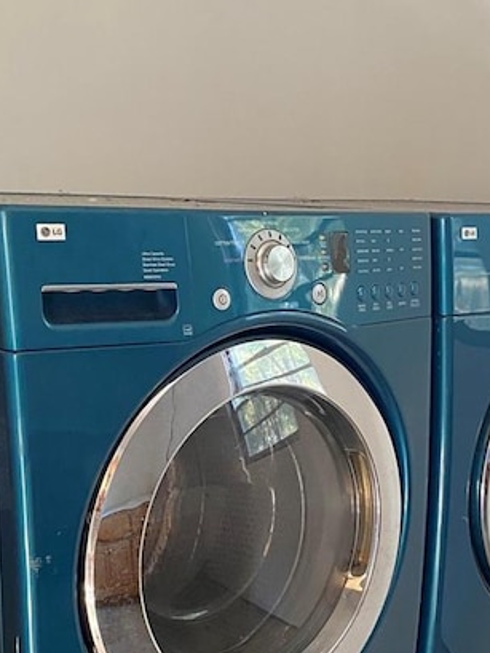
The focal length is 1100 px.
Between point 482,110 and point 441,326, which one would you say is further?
point 482,110

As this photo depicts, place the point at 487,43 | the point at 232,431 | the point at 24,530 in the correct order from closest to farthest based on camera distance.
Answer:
the point at 24,530, the point at 232,431, the point at 487,43

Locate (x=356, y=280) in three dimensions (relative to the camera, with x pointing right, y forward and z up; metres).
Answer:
(0.13, 1.30, 0.05)

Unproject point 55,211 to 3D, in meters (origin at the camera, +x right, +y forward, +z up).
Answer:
(-0.18, 1.05, 0.10)

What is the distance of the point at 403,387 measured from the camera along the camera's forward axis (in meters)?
1.36

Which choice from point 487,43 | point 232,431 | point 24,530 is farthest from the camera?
point 487,43

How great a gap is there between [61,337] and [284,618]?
539 mm

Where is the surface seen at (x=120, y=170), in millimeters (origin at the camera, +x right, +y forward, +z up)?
(-227, 2072, 282)

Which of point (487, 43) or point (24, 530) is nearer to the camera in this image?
point (24, 530)

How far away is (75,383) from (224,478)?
0.33m

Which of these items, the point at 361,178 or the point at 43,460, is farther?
the point at 361,178

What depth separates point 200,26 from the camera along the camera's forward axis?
2184mm

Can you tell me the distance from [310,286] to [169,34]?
1045 millimetres

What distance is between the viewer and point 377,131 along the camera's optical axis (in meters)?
2.48

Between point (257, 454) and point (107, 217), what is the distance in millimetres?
386

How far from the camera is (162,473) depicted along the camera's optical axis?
3.69ft

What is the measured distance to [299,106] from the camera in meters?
2.37

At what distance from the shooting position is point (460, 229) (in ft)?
4.71

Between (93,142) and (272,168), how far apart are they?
0.46 meters

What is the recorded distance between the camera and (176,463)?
1283 mm

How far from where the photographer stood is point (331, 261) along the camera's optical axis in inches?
50.0

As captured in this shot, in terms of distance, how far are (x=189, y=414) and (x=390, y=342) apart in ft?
1.06

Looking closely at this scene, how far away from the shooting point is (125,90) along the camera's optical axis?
2.07 meters
